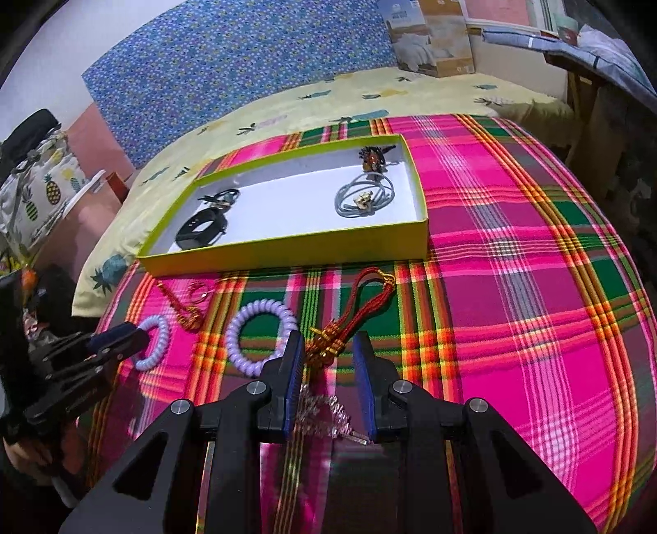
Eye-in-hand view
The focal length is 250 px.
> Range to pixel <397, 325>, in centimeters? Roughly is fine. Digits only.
14
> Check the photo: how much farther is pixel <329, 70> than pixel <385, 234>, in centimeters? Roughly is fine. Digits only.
95
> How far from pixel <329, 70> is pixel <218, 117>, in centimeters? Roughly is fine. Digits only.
69
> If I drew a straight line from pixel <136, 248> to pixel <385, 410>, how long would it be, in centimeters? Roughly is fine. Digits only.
66
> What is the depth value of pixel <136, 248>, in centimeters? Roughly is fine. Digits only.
50
